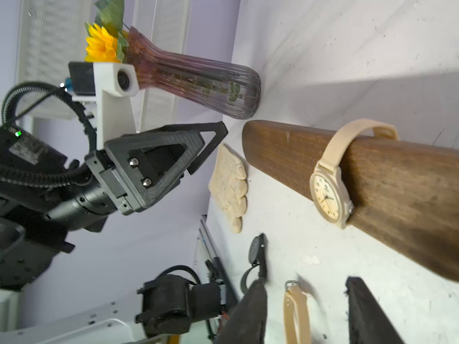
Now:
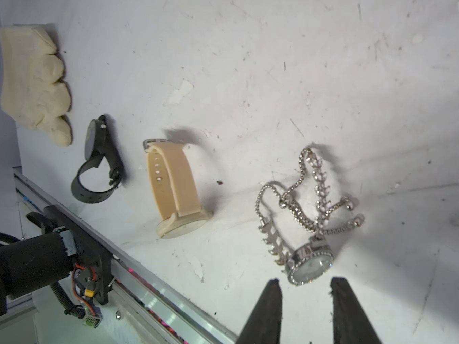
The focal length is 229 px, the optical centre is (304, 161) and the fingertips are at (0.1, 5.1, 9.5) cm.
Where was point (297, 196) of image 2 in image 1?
out of view
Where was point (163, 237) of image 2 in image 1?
out of view
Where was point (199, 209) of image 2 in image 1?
out of view
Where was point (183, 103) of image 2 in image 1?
[312, 267]
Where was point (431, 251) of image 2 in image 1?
out of view
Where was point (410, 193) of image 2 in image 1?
out of view
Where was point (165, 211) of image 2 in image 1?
out of view
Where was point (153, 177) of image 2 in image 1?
[285, 312]
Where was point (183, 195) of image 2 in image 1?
[303, 343]
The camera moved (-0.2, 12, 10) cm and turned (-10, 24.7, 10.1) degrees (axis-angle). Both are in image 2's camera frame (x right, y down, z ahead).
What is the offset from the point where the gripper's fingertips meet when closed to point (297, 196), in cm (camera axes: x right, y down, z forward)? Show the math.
In image 1: out of view, so can't triangulate
Depth ≈ 13.5 cm
Right of the camera ≈ -0.5 cm
Down from the camera ≈ 1.9 cm
From the fingertips = (right, down, depth) - fingertips = (-0.5, 1.9, 13.5) - (0.1, 5.1, 9.5) = (-0.6, -3.2, 4.0) cm
Between the fingers? no
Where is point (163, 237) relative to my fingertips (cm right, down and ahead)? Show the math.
In image 1: out of view, so can't triangulate
Depth ≈ 15.3 cm
Right of the camera ≈ -9.5 cm
Down from the camera ≈ 4.8 cm
From the fingertips = (right, down, depth) - fingertips = (-9.5, 4.8, 15.3) - (0.1, 5.1, 9.5) = (-9.6, -0.3, 5.8) cm
Between the fingers? no
